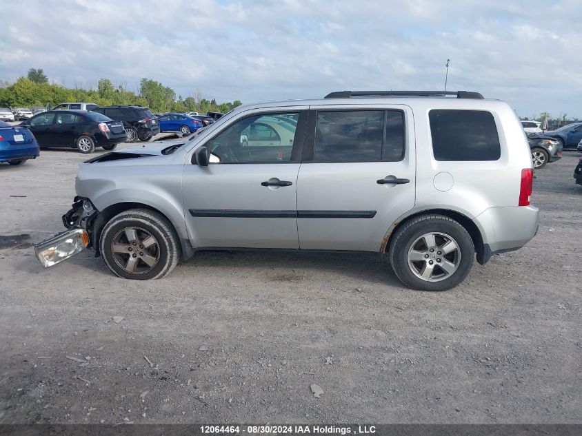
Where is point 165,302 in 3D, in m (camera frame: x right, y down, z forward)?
(-1.19, 0.79, 4.54)

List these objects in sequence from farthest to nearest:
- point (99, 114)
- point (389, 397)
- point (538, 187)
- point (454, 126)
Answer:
point (99, 114)
point (538, 187)
point (454, 126)
point (389, 397)

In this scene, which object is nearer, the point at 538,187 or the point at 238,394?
the point at 238,394

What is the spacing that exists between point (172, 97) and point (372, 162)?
7599 centimetres

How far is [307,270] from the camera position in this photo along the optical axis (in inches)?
211

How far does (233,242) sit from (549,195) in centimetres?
827

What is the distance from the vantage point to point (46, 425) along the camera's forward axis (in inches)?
110

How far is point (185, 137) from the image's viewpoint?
609 cm

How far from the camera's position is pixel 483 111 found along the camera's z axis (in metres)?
4.56

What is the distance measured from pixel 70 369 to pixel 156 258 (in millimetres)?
1766

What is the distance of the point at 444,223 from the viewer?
4.56 m

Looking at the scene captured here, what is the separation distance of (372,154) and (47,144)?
15851mm

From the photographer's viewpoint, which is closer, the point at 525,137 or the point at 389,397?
the point at 389,397

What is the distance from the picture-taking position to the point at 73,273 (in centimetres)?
529

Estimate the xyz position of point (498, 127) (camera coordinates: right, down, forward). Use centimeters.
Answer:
(195, -86, 453)

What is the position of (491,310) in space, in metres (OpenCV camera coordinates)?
(1.81, 0.83, 4.35)

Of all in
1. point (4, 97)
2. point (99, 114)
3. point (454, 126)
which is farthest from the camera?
point (4, 97)

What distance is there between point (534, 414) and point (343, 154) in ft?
8.89

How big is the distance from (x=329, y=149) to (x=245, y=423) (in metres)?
2.73

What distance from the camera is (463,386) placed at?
319 centimetres

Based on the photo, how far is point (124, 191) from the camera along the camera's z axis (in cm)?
490

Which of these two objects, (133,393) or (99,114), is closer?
(133,393)

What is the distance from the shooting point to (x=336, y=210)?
4.62 m
